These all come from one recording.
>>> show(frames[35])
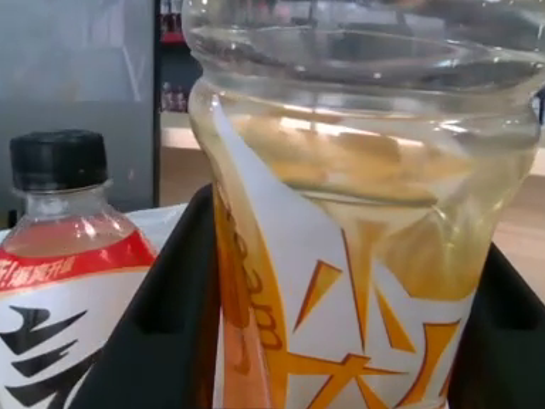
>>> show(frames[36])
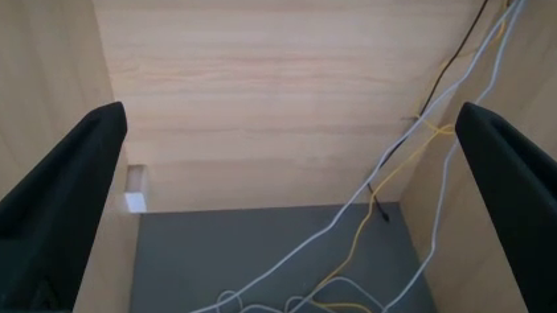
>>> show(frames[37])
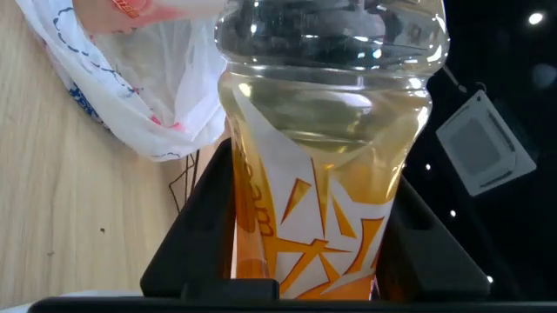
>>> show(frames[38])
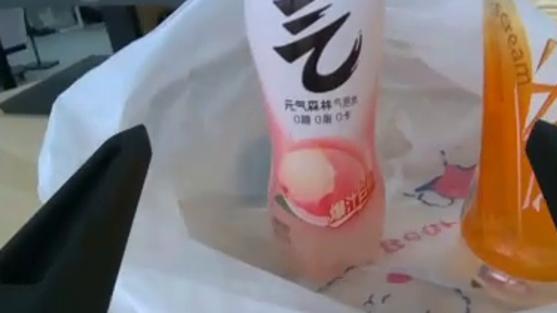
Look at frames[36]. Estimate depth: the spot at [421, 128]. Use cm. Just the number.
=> 105
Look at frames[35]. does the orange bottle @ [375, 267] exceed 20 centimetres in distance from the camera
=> no
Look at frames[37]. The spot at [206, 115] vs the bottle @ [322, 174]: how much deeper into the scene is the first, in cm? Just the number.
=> 34
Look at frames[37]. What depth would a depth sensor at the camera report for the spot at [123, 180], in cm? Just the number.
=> 32
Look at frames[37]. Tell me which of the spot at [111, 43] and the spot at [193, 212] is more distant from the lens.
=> spot at [111, 43]
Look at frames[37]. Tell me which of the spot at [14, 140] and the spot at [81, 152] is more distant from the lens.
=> spot at [81, 152]
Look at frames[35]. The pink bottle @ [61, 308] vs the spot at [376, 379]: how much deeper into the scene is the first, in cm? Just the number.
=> 6
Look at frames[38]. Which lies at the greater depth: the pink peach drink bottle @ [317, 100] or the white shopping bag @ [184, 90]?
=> white shopping bag
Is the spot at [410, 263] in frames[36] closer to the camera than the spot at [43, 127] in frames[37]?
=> no
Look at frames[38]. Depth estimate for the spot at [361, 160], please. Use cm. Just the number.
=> 25
